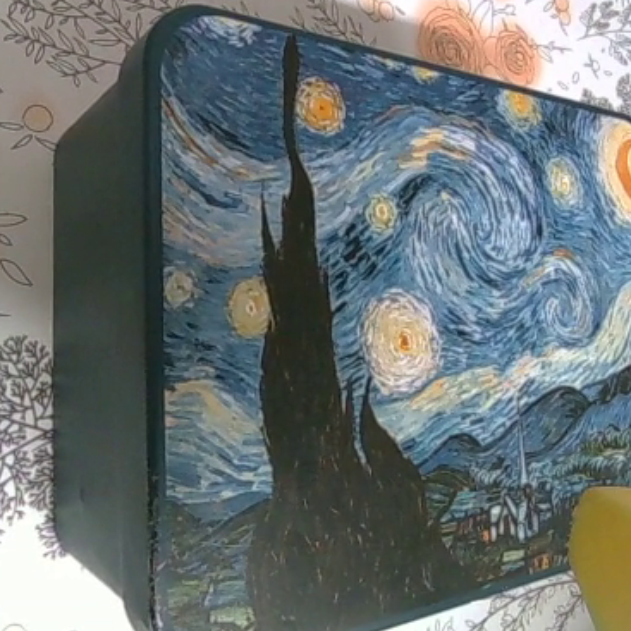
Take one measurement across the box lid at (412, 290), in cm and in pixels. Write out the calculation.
True size ≈ 12.6 cm
Edges: (410, 60), (416, 615)
Size in the image = sqrt((416 - 410)^2 + (615 - 60)^2) = 555 px
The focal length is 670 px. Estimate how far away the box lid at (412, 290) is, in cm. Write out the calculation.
Depth = focal length * true size / size in the image = 670 * 12.6 / 555 = 15.2 cm
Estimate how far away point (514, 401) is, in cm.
16.7
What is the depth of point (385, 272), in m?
0.149
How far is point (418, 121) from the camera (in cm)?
15.9
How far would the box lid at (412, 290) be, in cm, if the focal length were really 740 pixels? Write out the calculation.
Depth = focal length * true size / size in the image = 740 * 12.6 / 555 = 16.8 cm
